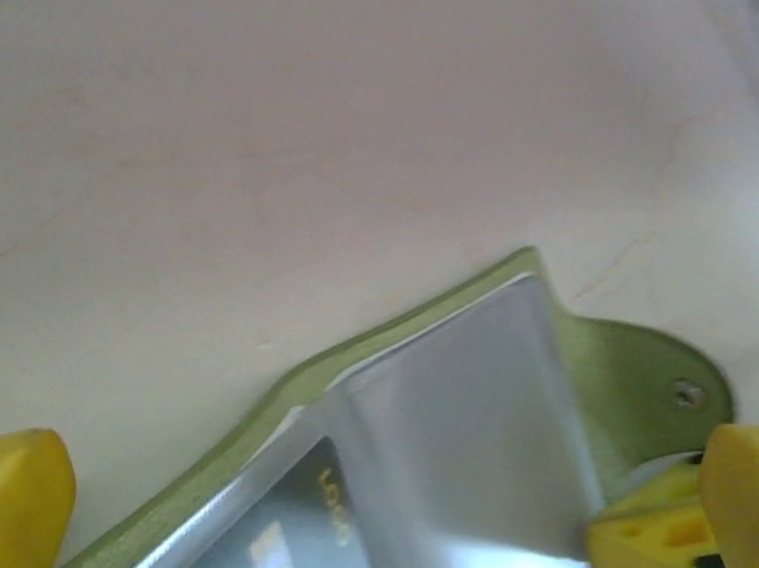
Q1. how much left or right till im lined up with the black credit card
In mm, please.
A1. left 19 mm

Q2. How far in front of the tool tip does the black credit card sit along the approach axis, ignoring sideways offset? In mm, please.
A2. 21 mm

